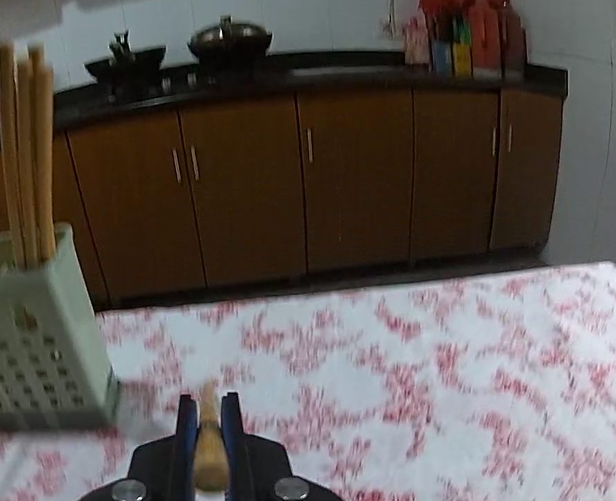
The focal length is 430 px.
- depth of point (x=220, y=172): 137 centimetres.
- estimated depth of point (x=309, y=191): 147 centimetres.
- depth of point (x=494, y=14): 148 centimetres.
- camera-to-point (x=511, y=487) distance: 23 centimetres.
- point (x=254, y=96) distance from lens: 130 centimetres.
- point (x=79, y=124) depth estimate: 120 centimetres.
